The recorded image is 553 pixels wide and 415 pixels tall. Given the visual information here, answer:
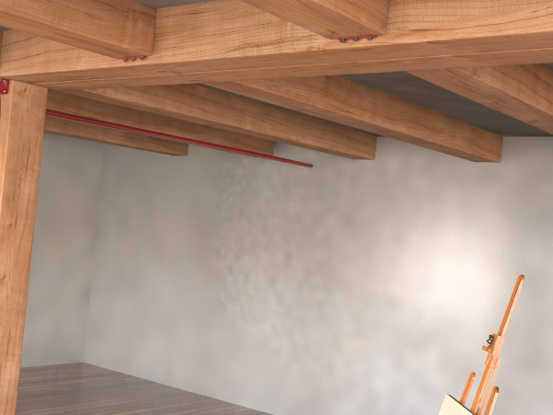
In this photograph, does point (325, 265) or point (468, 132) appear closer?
point (468, 132)

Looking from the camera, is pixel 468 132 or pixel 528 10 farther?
pixel 468 132

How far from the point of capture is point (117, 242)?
38.7ft

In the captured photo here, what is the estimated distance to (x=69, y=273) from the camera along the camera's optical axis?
1175 centimetres

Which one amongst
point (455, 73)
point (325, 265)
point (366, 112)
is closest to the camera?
point (455, 73)

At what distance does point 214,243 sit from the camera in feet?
35.0

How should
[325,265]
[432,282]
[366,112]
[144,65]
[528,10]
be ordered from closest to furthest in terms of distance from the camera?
[528,10] → [144,65] → [366,112] → [432,282] → [325,265]

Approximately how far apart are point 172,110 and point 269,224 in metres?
3.68

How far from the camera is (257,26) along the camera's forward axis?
13.3 feet

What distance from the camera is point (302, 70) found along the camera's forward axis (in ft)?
14.1

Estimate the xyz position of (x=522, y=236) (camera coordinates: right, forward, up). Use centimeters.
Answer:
(244, 824, -28)

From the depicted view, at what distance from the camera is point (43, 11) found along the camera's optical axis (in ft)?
12.8

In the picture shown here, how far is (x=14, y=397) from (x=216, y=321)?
5.05 m

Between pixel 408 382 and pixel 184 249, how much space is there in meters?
3.66

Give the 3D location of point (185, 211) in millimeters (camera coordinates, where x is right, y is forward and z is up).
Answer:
(-1239, 11025, -50)

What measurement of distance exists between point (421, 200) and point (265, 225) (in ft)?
7.06

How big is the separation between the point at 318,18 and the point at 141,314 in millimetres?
8554

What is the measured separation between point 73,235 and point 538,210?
6628 millimetres

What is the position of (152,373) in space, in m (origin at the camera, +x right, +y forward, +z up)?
(-1.71, 11.17, -2.28)

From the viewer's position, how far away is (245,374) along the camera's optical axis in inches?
401

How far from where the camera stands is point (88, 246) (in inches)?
473

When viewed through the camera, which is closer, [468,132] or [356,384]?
[468,132]

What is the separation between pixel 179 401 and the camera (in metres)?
10.1
